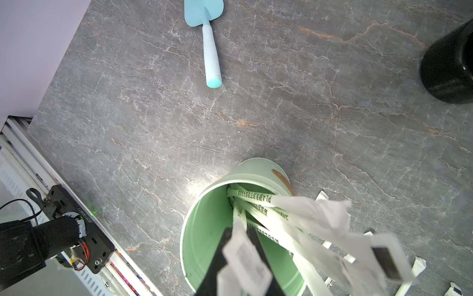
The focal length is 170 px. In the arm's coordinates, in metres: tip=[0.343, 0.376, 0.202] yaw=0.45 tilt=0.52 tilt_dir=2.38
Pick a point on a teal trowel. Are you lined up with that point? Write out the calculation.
Teal trowel: pixel (201, 10)
Going straight down, the gripper lands at: (260, 178)
Offset right in the picture: about -0.103 m
Offset up in the picture: about 0.270 m
Picture right, in the arm's axes = (cos(yaw), sin(yaw)) = (cos(0.45), sin(0.45)) = (0.900, 0.435)
Picture up, in the arm's axes = (-sin(yaw), cos(yaw)) = (-0.435, 0.900)
Move = offset right * picture right + offset up * picture up = -0.103 * (0.900, 0.435) + 0.270 * (-0.435, 0.900) = (-0.210, 0.198) m
Target = tip + move = (0.343, 0.376) + (-0.210, 0.198) = (0.133, 0.574) m
Length of the move = sqrt((-0.210)^2 + 0.198^2) = 0.289 m
Lined up (within 0.02 m)? 0.289 >= 0.02, so no
